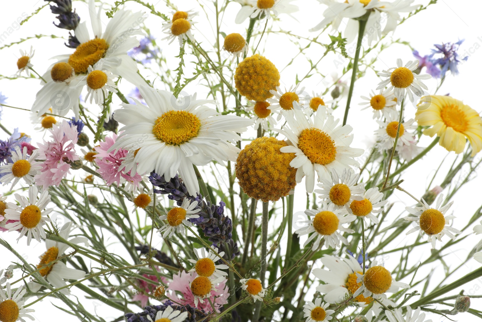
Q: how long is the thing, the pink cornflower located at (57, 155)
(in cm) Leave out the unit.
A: 3.7
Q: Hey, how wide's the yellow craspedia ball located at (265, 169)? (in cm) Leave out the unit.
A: 2.9
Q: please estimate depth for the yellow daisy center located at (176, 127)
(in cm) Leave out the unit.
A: 26.2
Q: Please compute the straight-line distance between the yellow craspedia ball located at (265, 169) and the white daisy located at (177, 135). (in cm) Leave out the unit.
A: 4.4
